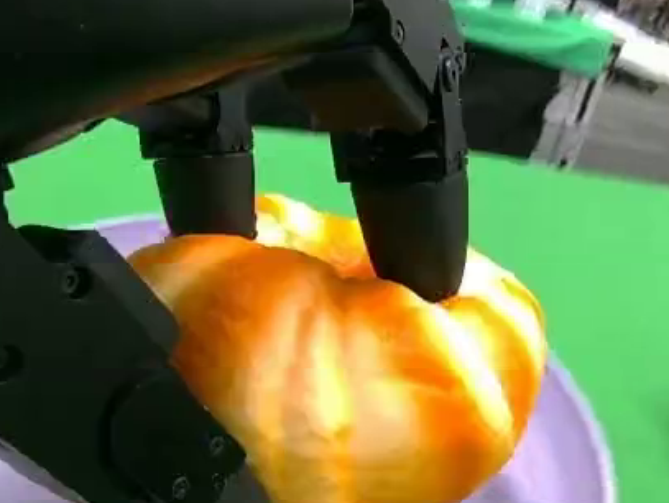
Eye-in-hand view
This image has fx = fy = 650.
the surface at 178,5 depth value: 6.7 centimetres.
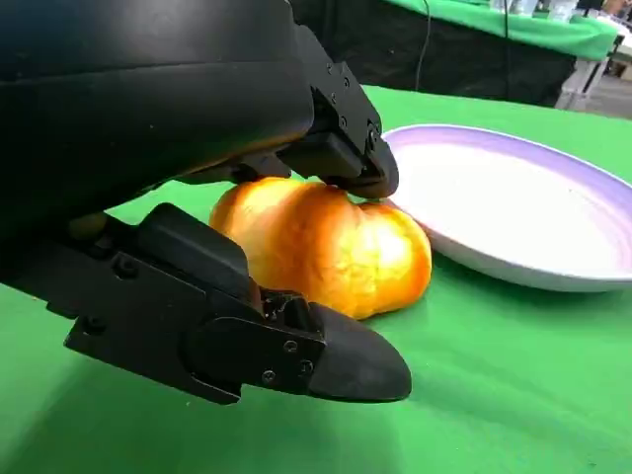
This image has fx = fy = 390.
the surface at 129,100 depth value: 5.8 centimetres.
